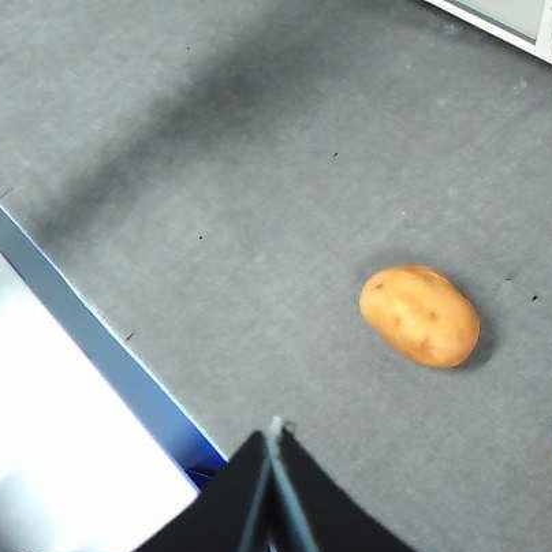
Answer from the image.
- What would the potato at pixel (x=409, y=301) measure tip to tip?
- Roughly 87 mm
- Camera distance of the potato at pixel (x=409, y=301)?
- Roughly 431 mm
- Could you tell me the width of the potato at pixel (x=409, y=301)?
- Roughly 60 mm
